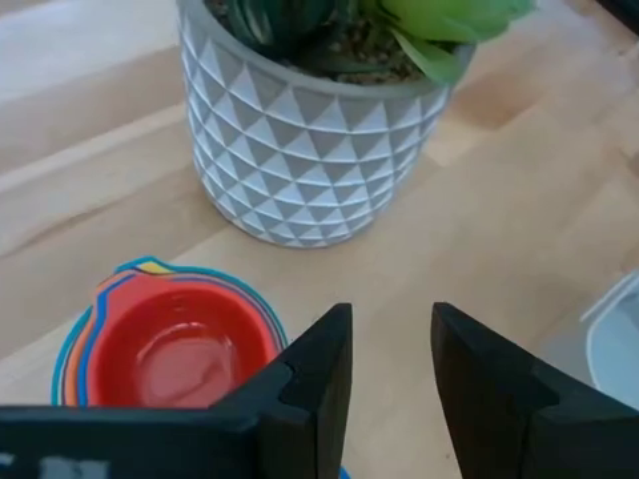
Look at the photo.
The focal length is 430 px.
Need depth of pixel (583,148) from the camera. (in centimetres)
I'd say 36.2 centimetres.

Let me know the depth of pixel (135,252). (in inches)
It's 9.6 inches away.

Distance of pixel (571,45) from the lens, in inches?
Estimated at 17.2 inches.

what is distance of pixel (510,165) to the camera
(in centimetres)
It's about 33.4 centimetres away.

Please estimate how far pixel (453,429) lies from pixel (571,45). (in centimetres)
approx 48.9 centimetres

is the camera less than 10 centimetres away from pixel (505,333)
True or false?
False

